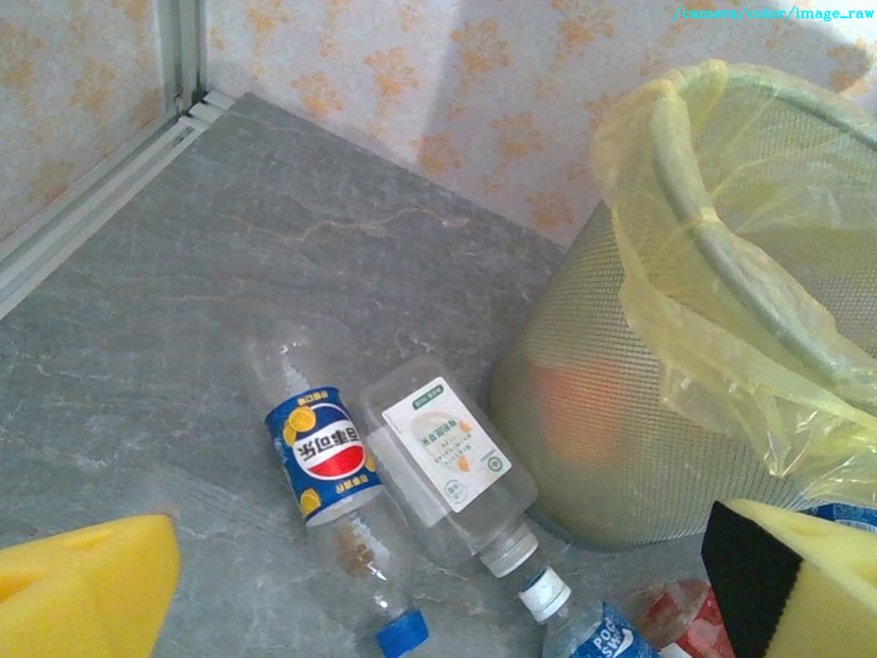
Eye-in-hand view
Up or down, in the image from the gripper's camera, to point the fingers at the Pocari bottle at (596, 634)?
down

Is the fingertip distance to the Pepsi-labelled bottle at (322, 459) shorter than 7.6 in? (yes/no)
no

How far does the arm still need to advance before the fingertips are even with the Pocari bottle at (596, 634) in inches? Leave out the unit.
6.1

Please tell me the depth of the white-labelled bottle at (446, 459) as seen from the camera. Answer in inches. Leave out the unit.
15.1

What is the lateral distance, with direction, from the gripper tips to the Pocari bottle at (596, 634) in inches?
right 4.0

